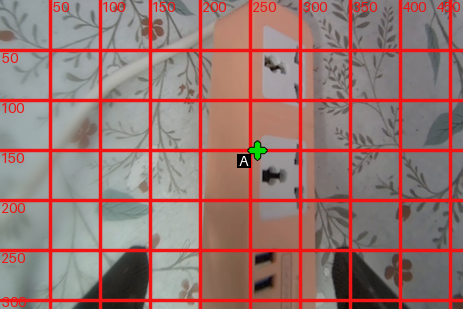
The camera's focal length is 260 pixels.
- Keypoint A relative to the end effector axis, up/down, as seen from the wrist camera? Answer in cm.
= 2.4 up
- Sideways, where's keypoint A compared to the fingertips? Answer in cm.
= 0.7 right
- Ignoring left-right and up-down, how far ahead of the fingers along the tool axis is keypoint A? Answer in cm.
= 3.4
